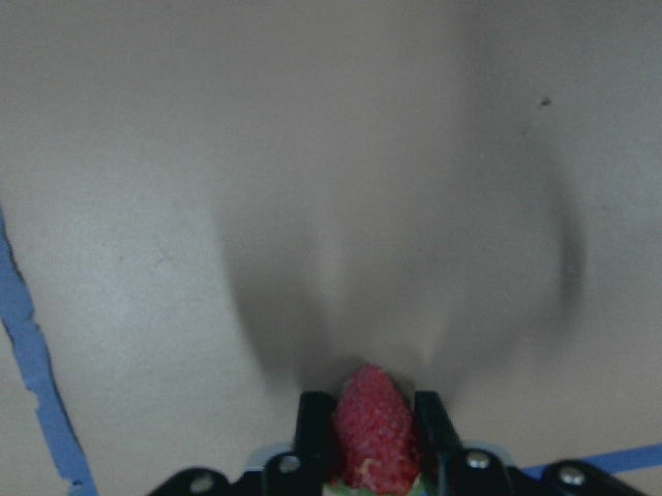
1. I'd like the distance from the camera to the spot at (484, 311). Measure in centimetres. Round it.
That's 15 cm.
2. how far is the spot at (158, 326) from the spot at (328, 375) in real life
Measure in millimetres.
Looks like 53 mm.
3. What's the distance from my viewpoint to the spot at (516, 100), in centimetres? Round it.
About 13 cm from the camera.
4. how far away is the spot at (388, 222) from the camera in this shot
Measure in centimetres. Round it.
It's about 14 cm away.
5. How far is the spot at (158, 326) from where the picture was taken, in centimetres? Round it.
About 14 cm from the camera.
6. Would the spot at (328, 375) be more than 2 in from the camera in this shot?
yes
